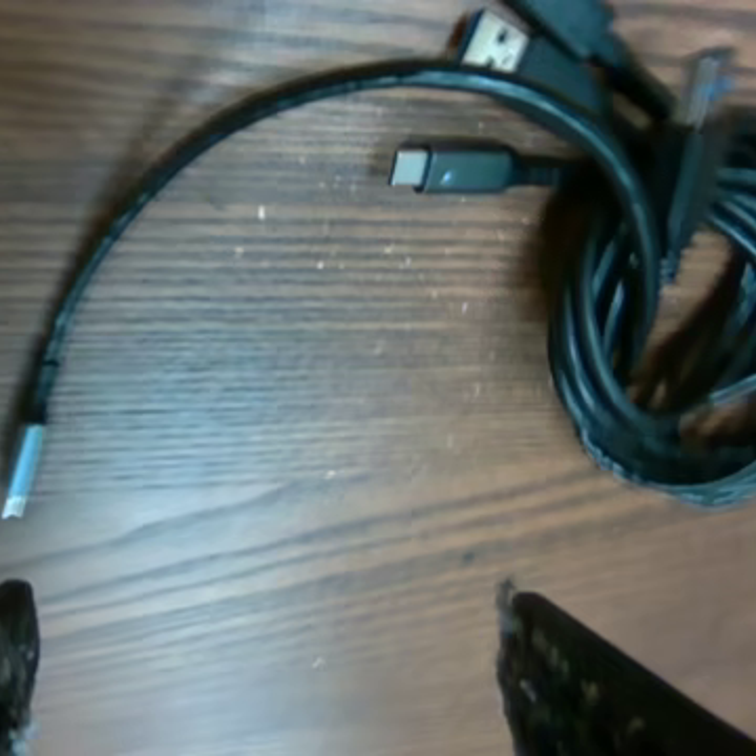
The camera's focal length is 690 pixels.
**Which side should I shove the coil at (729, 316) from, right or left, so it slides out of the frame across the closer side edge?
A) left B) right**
A) left

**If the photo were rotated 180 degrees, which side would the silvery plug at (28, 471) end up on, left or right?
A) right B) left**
A) right

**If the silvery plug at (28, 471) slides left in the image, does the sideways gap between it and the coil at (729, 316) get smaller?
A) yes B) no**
B) no

